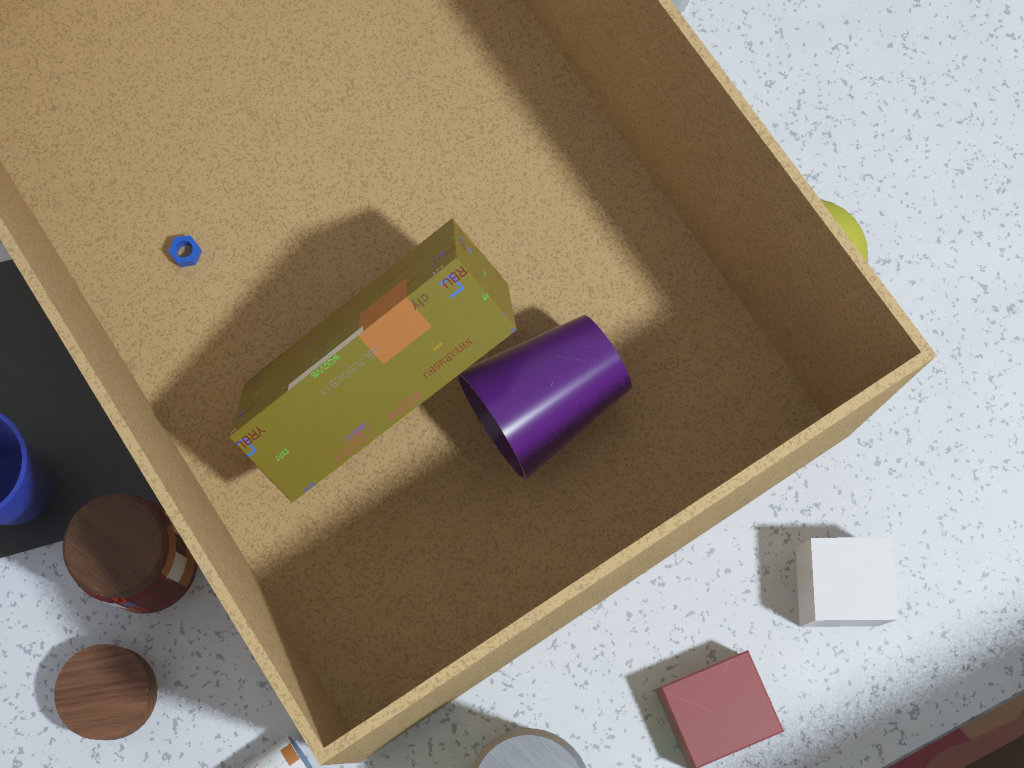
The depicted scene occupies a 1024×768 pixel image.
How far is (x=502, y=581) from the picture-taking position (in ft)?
3.309

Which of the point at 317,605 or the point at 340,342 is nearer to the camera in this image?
the point at 340,342

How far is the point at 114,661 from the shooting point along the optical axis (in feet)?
3.188

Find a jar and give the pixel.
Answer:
[128, 554]

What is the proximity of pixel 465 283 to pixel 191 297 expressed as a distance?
25.3cm

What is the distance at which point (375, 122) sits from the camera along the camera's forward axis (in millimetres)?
1088

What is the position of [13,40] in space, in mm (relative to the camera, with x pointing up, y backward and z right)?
(254, -1103, -369)

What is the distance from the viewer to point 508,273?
106.1 centimetres

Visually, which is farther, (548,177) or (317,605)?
(548,177)

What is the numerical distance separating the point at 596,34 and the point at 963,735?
946 millimetres

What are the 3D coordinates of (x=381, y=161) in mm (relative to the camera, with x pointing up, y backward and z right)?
(162, -1081, -95)

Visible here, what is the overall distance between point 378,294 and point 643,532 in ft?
0.804

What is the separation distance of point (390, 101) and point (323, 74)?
54mm

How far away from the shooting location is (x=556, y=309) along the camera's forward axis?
1055 mm

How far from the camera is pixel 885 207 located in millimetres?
1078

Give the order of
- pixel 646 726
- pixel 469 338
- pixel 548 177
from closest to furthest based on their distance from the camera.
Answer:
pixel 469 338, pixel 646 726, pixel 548 177

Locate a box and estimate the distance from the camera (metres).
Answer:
(373,361), 0.914 metres

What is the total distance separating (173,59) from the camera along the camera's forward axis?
1100 millimetres

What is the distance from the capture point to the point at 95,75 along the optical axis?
1.096 metres
